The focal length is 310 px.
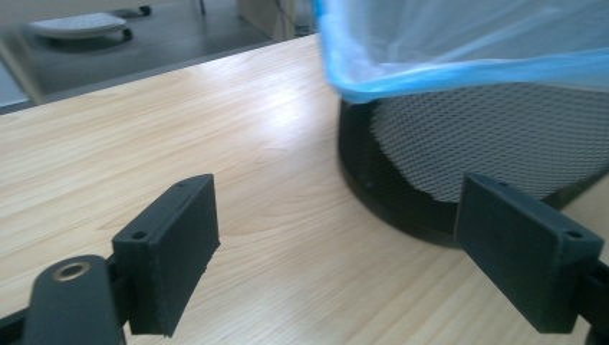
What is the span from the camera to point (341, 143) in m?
0.26

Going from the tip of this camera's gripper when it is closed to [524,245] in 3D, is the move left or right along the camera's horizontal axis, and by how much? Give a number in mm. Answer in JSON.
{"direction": "right", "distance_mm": 44}

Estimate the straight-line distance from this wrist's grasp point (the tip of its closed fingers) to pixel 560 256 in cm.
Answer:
6.6

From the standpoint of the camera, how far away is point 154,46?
162.5 cm

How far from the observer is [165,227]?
0.231 feet

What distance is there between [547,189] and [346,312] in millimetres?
144

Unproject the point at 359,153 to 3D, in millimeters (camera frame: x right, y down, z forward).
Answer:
(39, -14, 229)

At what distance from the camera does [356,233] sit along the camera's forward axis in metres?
0.23

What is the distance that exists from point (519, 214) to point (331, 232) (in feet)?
0.53

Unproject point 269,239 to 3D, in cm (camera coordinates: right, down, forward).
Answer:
(-2.6, 4.8, 22.3)

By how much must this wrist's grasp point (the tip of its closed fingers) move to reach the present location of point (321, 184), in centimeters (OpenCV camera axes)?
(0.3, 0.3, 14.8)

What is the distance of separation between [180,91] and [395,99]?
9.95 inches

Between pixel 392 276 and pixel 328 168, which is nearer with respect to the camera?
pixel 392 276

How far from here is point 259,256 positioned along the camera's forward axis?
0.21 m

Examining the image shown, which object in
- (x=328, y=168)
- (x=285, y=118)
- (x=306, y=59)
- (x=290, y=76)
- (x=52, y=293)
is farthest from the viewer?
(x=306, y=59)

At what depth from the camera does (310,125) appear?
0.31 meters

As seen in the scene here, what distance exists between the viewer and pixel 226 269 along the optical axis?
20.5cm

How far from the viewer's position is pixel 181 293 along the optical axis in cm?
7.6

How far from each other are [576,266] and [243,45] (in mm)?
1833

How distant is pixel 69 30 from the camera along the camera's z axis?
4.825ft

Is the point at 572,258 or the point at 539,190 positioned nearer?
the point at 572,258

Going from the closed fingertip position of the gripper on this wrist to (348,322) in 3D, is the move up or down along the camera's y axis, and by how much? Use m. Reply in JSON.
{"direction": "down", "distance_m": 0.083}

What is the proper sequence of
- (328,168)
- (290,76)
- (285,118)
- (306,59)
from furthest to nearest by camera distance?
(306,59) → (290,76) → (285,118) → (328,168)

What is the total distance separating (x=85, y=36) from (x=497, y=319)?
194.2 centimetres

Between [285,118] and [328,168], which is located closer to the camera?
[328,168]

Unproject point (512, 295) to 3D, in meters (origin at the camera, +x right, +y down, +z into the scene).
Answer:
(0.053, 0.032, 0.080)

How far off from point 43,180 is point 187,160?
0.355ft
